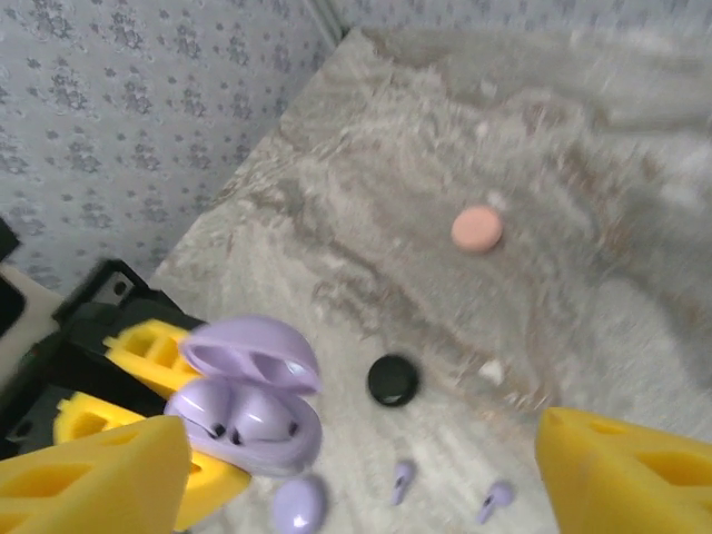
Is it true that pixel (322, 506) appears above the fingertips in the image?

no

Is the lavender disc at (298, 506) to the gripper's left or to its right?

left

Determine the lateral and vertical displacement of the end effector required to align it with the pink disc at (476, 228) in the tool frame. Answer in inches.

right by 4.6, down by 3.0

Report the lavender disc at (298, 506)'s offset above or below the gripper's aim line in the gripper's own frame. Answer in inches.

down by 11.0

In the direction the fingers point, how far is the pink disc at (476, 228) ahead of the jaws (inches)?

13.1

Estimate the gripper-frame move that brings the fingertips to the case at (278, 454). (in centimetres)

left by 2.3, down by 2.9, forward by 1.9

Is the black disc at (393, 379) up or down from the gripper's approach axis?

down

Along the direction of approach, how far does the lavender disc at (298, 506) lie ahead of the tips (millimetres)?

185

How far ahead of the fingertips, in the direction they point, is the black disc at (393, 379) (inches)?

9.4

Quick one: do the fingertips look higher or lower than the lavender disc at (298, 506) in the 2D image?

higher

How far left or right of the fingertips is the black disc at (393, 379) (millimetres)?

right by 32

